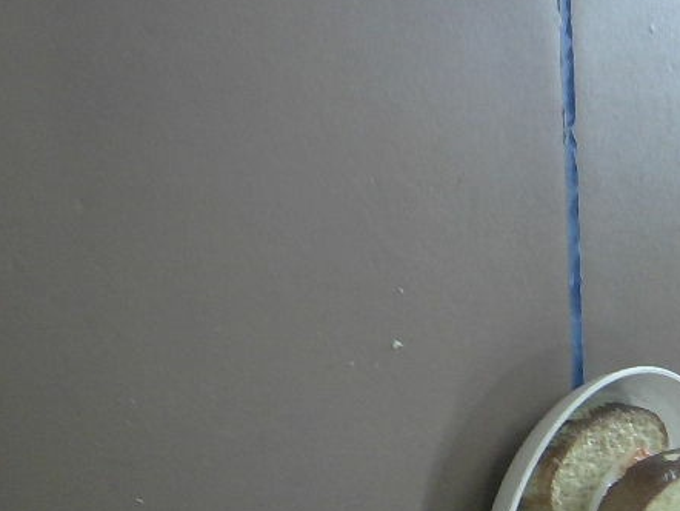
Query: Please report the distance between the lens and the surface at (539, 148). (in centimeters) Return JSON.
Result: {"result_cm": 36.0}
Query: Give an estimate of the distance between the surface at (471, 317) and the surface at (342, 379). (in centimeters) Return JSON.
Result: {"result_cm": 7.5}
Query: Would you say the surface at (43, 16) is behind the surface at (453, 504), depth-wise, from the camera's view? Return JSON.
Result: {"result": false}
